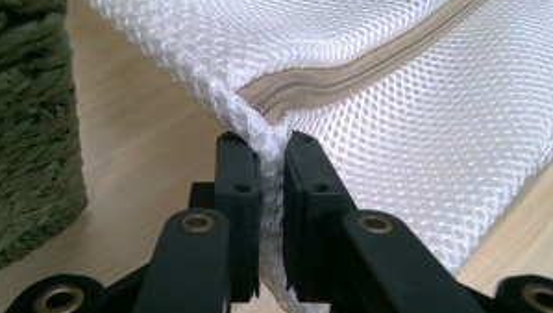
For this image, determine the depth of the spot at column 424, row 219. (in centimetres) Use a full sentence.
The range from the camera to the spot at column 424, row 219 is 14.8 centimetres.
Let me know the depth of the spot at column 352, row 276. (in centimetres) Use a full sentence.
From the lens, the spot at column 352, row 276 is about 7.0 centimetres away.
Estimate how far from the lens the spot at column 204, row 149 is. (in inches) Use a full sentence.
The z-distance from the camera to the spot at column 204, row 149 is 6.7 inches.
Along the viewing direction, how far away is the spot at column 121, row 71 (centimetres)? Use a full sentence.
Looking through the camera, the spot at column 121, row 71 is about 16.9 centimetres away.
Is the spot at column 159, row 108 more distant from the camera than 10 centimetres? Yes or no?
Yes.
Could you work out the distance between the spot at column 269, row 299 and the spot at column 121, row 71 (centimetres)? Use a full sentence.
Taking depth into account, the spot at column 269, row 299 and the spot at column 121, row 71 are 11.3 centimetres apart.
